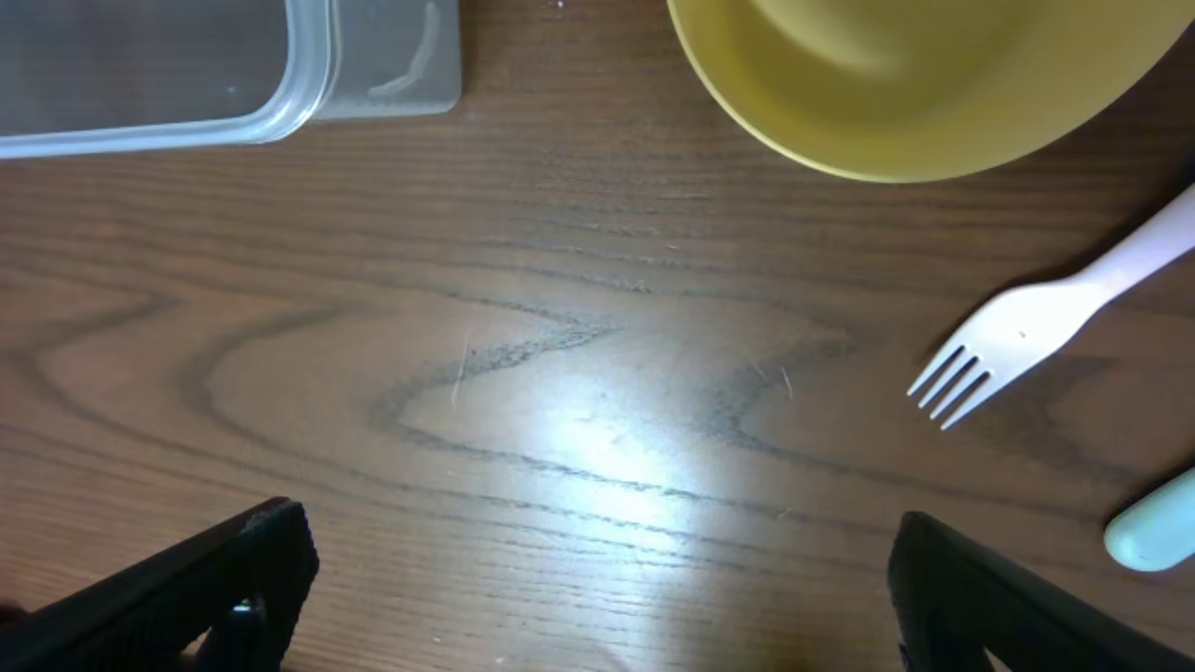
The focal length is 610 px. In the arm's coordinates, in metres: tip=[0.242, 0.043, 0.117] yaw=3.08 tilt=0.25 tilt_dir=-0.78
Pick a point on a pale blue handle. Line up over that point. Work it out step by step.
Pale blue handle: pixel (1149, 523)
Spot straight below the gripper: (663, 338)
Error right in the picture ≈ 0.160 m
Error up in the picture ≈ -0.050 m
Picture right, in the arm's axes = (cos(yaw), sin(yaw)) = (cos(3.08), sin(3.08)) = (-0.998, 0.062)
Picture up, in the arm's axes = (-sin(yaw), cos(yaw)) = (-0.062, -0.998)
Move = error right × picture right + error up × picture up = 0.160 × (-0.998, 0.062) + (-0.050) × (-0.062, -0.998) = (-0.157, 0.060) m
New position = tip + move = (0.242, 0.043) + (-0.157, 0.060) = (0.085, 0.103) m
Distance to move = √((-0.157)² + 0.060²) = 0.168 m
Lined up already (within 0.02 m)? 0.168 ≥ 0.02, so no
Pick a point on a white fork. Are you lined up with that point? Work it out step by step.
White fork: pixel (1046, 327)
Spot straight below the gripper: (663, 338)
Error right in the picture ≈ 0.119 m
Error up in the picture ≈ 0.013 m
Picture right, in the arm's axes = (cos(yaw), sin(yaw)) = (cos(3.08), sin(3.08)) = (-0.998, 0.062)
Picture up, in the arm's axes = (-sin(yaw), cos(yaw)) = (-0.062, -0.998)
Move = error right × picture right + error up × picture up = 0.119 × (-0.998, 0.062) + 0.013 × (-0.062, -0.998) = (-0.120, -0.006) m
New position = tip + move = (0.242, 0.043) + (-0.120, -0.006) = (0.122, 0.037) m
Distance to move = √((-0.120)² + (-0.006)²) = 0.120 m
Lined up (within 0.02 m)? 0.120 ≥ 0.02, so no
